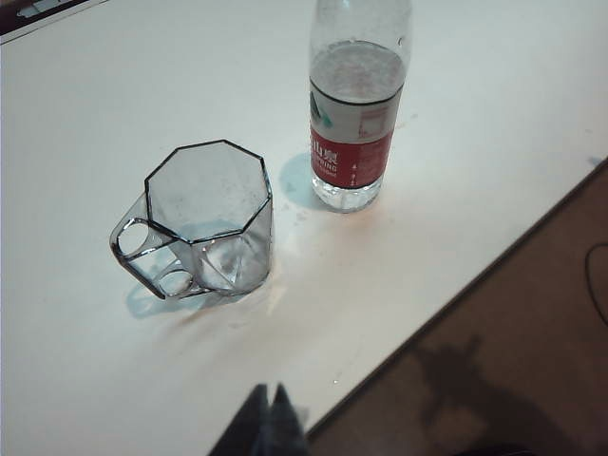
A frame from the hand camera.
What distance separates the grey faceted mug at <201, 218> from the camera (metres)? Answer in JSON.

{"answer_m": 0.357}

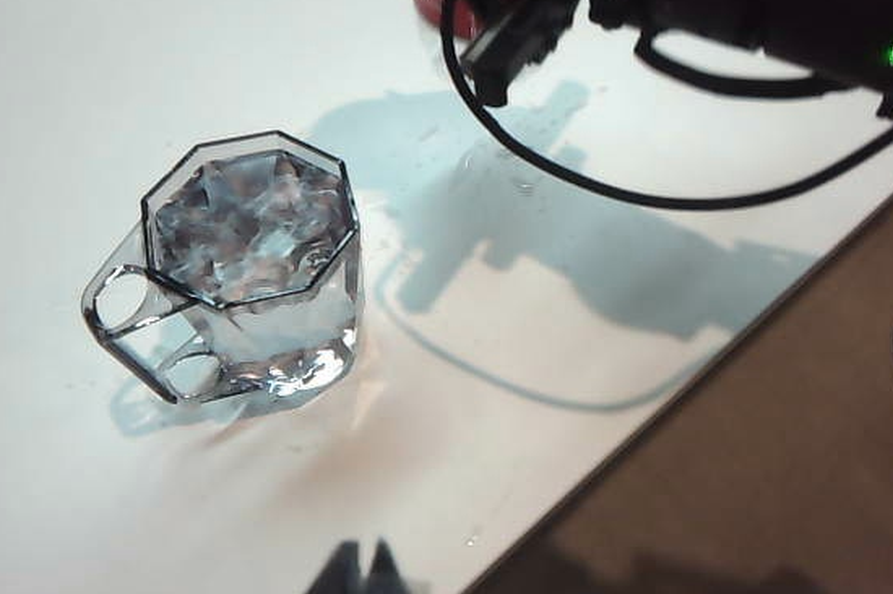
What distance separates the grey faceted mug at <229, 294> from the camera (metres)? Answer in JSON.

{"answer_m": 0.275}

